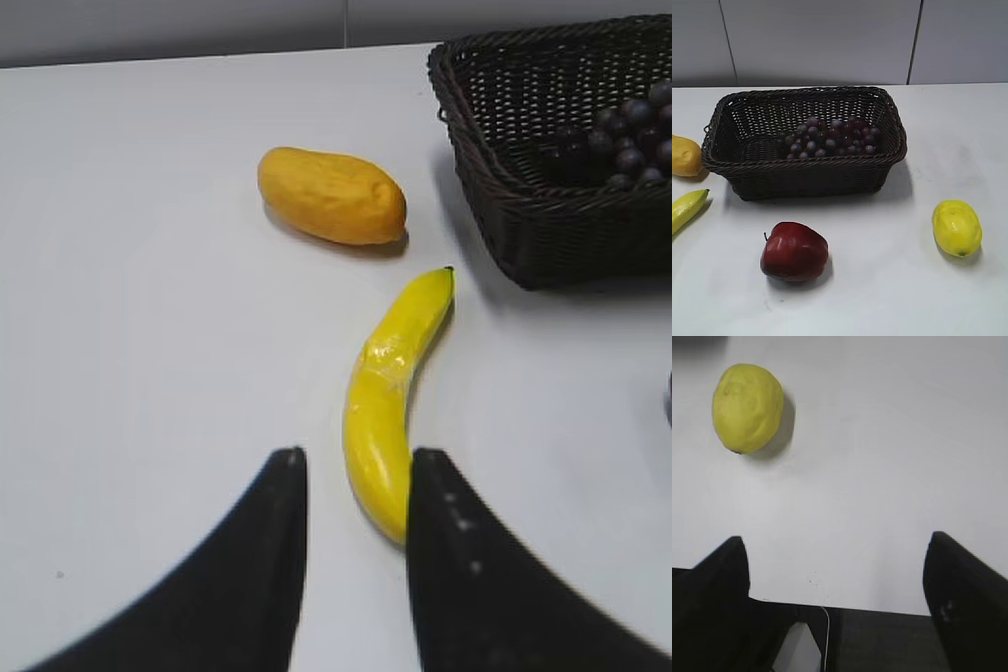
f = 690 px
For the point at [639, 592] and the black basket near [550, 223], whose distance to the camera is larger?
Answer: black basket near [550, 223]
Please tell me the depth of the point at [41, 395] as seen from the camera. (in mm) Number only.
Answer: 401
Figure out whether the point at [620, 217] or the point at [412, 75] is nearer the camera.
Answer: point at [620, 217]
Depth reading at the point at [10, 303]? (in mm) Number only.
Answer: 447
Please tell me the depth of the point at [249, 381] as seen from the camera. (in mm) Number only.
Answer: 404
